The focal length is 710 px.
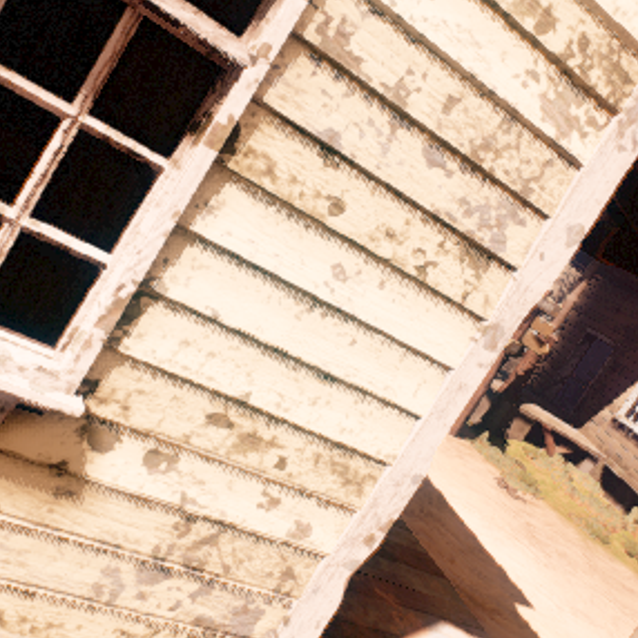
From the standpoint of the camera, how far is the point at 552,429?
16294mm

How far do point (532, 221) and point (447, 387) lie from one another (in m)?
0.67

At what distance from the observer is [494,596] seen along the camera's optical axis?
8210 millimetres

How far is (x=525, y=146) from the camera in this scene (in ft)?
7.85

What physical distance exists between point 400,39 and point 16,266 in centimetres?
134

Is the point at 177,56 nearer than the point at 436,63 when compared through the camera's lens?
Yes

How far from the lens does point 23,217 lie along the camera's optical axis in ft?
6.43

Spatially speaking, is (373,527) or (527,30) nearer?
(527,30)

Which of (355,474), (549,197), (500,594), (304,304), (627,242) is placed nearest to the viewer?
(304,304)

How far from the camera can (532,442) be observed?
643 inches

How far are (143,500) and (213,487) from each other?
0.23 meters

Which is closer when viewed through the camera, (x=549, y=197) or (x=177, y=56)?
(x=177, y=56)

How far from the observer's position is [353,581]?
422cm

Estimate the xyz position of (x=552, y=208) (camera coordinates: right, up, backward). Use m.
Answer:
(0.82, 0.40, -2.52)

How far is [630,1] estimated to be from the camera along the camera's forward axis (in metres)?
2.30

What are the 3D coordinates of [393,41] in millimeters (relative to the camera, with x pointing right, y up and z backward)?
(223, 841, -2082)

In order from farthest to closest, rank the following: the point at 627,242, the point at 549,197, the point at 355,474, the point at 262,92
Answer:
the point at 627,242
the point at 355,474
the point at 549,197
the point at 262,92

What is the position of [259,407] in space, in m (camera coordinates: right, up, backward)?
(-0.20, -0.28, -2.41)

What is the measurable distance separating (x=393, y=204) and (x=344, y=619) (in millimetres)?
2417

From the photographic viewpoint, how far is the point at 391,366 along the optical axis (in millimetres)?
2554

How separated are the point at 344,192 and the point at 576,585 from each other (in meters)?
9.68

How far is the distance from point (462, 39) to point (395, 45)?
8.9 inches

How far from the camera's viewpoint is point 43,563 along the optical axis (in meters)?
2.36
